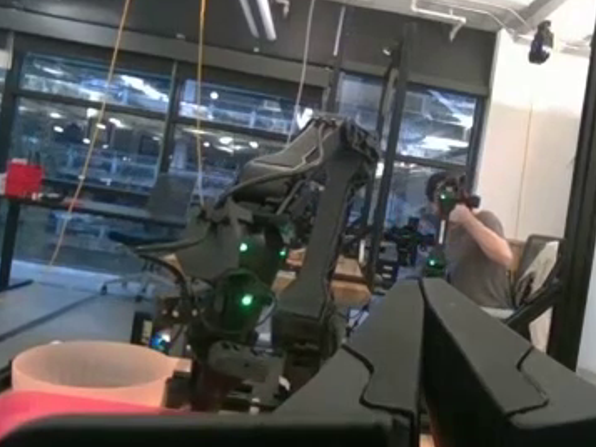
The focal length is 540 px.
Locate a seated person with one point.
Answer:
[481, 259]

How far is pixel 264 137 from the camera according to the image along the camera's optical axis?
4622 mm

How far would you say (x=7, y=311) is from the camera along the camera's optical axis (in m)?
3.891

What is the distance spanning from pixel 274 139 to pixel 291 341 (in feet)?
13.065

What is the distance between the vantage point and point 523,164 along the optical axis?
424.2 cm

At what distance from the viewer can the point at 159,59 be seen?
15.443ft

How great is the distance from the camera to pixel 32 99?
4815 mm

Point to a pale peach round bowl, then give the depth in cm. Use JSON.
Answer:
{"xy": [89, 372], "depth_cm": 70.9}

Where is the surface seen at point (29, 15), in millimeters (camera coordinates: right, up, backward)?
(-2219, 1741, -4810)

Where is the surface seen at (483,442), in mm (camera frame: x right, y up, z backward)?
(23, -27, -64)

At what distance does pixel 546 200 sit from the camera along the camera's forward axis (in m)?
4.194

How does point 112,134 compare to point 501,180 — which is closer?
point 501,180

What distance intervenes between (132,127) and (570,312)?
4446 mm

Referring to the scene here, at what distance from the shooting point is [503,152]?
14.138 ft

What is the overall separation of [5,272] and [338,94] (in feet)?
9.709

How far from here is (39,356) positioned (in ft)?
2.250

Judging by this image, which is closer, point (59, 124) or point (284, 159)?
point (284, 159)

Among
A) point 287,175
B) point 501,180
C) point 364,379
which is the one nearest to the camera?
point 364,379

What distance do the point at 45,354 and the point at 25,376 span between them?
0.073m
